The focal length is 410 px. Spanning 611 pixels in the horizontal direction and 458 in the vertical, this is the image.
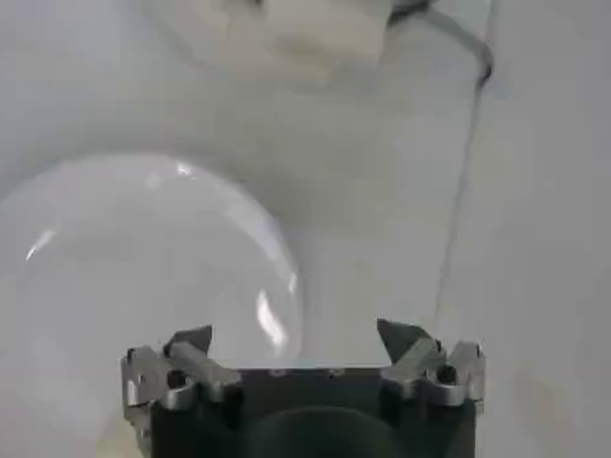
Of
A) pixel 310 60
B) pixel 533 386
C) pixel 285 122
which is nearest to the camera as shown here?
pixel 310 60

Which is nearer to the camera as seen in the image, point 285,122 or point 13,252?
point 13,252

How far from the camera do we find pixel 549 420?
23.25 inches

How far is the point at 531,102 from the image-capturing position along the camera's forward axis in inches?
23.09

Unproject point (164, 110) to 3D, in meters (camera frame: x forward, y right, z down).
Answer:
(0.383, -0.136, -0.114)

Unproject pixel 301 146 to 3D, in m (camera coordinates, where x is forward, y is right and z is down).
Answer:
(0.442, -0.005, -0.089)

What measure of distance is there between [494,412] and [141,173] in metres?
0.531

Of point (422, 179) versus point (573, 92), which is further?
point (573, 92)

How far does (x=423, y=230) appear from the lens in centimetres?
50.5

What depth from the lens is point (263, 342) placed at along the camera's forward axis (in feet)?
1.358

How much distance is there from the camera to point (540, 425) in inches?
22.90

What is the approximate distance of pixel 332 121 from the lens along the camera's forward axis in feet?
1.500

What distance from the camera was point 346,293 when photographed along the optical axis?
18.15 inches

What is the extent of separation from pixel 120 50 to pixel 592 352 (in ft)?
2.434

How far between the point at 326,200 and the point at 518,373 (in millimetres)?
368

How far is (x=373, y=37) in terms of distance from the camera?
0.824 feet

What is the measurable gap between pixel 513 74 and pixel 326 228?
0.356 meters

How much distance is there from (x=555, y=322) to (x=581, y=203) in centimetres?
18.1

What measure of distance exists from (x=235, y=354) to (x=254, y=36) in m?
0.289

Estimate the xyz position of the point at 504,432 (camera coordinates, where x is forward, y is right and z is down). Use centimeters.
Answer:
(55.6, 26.7, 27.4)

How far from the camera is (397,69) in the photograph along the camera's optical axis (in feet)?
1.625

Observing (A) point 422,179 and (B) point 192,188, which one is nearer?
(B) point 192,188

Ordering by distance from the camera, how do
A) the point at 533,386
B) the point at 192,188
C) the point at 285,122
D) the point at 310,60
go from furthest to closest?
the point at 533,386
the point at 285,122
the point at 192,188
the point at 310,60
